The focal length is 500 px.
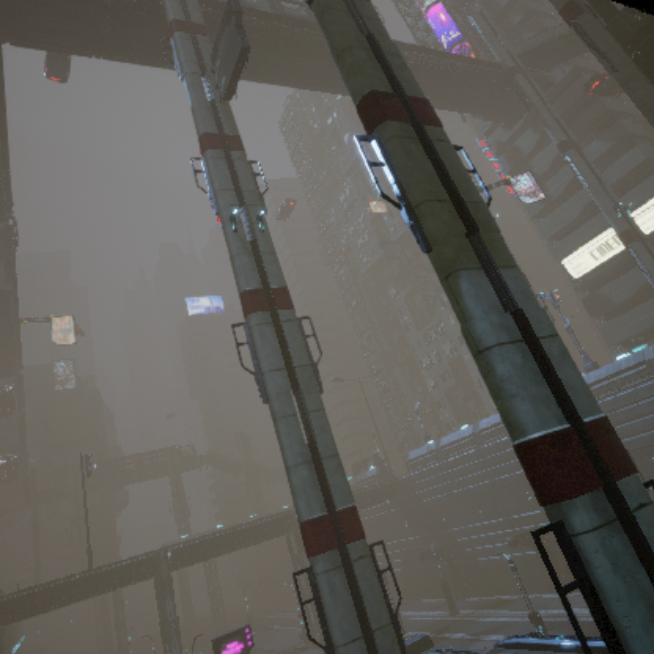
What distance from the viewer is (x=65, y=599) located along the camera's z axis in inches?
1653

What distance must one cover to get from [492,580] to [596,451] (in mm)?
46258

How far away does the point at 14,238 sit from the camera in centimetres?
4335

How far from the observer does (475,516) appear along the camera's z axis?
5090 centimetres

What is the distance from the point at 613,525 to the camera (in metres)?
9.45

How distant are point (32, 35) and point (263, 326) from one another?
25453 mm

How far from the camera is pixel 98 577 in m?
43.5

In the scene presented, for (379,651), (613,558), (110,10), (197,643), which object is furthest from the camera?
(197,643)

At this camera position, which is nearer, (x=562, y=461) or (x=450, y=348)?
(x=562, y=461)

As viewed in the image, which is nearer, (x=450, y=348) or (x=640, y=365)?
(x=640, y=365)

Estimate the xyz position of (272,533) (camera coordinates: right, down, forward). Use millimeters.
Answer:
(-5502, 19818, 51730)

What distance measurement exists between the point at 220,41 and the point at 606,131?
38.6m

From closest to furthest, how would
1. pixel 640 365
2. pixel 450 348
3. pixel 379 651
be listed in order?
pixel 379 651
pixel 640 365
pixel 450 348

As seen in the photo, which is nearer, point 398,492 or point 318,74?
point 318,74

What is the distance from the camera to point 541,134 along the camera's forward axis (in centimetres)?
5191

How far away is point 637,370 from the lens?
36.6 metres

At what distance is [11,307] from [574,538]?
56435 mm

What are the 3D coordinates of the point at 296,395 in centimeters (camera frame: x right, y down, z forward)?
(-124, 251, 1988)

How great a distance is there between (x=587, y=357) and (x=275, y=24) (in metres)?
34.3

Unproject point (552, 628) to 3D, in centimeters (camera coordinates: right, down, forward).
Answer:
(1454, 1925, 3638)

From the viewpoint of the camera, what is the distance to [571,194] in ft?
169

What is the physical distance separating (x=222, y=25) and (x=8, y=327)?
45.3m

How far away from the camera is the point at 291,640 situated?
5955 centimetres
